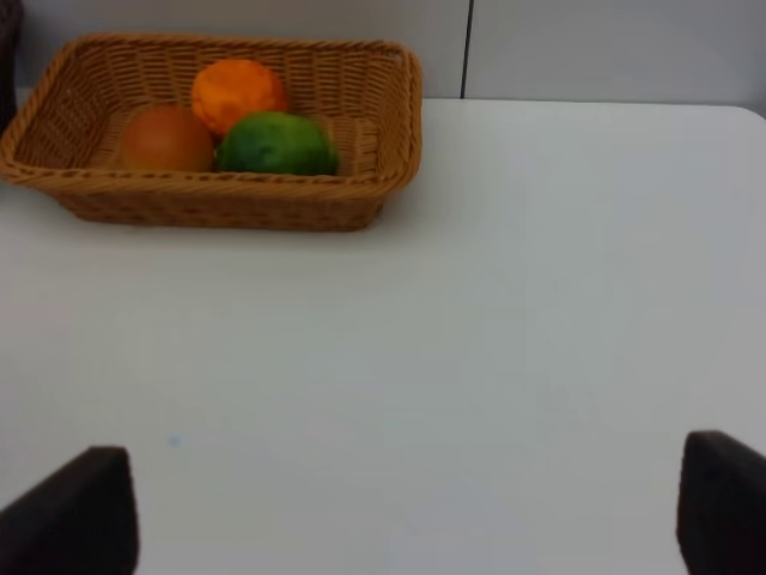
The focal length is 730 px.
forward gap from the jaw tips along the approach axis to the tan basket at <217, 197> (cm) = 38
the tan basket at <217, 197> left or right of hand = left
